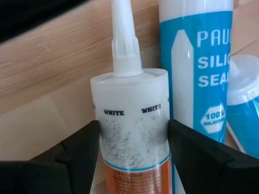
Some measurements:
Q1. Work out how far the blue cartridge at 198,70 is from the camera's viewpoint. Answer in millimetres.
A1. The camera is 117 millimetres from the blue cartridge at 198,70.

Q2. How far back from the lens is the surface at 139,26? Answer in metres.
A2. Its depth is about 0.136 metres.

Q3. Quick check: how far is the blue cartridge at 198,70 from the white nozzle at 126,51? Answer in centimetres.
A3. Just about 5.1 centimetres.

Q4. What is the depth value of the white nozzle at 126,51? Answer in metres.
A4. The camera is 0.099 metres from the white nozzle at 126,51.

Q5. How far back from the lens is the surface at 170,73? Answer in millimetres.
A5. It's roughly 128 millimetres from the lens.

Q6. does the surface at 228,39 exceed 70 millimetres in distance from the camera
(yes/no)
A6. yes

